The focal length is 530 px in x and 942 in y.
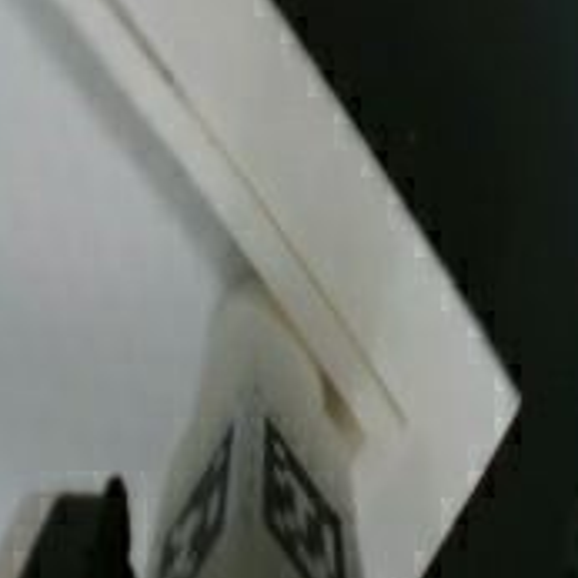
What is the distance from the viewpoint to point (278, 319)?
0.13m

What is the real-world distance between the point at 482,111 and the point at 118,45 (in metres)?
0.10

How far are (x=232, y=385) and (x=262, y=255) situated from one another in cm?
2.6

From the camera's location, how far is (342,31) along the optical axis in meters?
0.14

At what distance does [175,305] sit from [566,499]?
0.13 metres

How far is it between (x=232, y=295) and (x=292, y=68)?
0.151ft

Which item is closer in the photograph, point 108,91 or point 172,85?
point 172,85

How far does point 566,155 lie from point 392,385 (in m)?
0.07

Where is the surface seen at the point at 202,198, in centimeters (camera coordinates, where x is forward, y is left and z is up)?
(14.5, 2.4, 1.4)

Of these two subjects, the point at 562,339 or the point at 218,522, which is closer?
the point at 218,522

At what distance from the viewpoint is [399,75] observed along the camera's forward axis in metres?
0.14

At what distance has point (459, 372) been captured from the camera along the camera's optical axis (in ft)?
0.42

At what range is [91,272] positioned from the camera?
0.15m

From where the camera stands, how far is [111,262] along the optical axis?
0.484 feet

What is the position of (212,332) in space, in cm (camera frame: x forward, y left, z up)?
(14.6, 2.1, -0.7)

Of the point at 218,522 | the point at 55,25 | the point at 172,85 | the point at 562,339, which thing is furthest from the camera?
the point at 562,339

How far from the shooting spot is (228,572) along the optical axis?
78mm

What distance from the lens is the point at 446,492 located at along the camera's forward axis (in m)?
0.13

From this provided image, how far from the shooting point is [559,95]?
0.14m

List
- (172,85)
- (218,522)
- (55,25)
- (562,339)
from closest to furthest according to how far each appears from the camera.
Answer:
(218,522)
(172,85)
(55,25)
(562,339)

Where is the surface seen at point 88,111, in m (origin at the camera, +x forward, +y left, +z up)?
(0.140, 0.052, 0.026)

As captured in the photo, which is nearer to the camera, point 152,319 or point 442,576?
point 152,319
